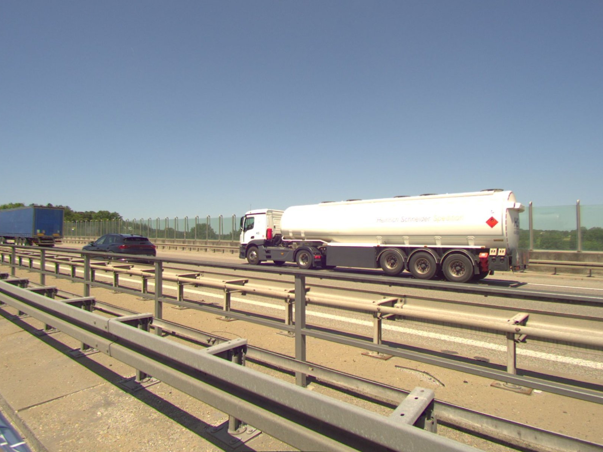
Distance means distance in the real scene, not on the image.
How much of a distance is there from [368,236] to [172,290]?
364 inches

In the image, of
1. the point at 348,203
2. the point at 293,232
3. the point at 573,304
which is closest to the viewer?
the point at 573,304

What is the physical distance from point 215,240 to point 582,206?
30.3 m

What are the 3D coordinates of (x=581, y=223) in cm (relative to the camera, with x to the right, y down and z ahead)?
(899, -9, 1248)

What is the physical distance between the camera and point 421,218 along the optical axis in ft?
49.2

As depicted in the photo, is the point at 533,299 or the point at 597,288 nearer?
the point at 533,299

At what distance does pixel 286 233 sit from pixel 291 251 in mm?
952

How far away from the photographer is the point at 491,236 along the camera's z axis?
44.6 feet

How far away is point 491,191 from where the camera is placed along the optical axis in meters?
14.0

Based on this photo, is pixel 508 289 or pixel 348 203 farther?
pixel 348 203

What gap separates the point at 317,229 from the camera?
18.1 metres

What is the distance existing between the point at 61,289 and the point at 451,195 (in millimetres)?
13303

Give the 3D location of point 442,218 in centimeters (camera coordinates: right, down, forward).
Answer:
(533, -28, 1447)

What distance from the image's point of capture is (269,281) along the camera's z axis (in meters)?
12.9

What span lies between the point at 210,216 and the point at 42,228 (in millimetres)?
14517

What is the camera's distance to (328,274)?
16.5 meters

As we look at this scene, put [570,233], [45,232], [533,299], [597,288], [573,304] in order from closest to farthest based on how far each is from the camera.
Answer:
[573,304] < [533,299] < [570,233] < [597,288] < [45,232]

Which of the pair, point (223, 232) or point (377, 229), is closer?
point (377, 229)

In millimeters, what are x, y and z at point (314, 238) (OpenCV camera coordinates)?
(606, 585, 18644)

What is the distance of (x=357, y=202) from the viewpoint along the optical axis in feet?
57.6

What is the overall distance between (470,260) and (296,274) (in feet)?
22.3

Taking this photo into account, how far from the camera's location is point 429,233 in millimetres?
14745

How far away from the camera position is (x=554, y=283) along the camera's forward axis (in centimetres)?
1559
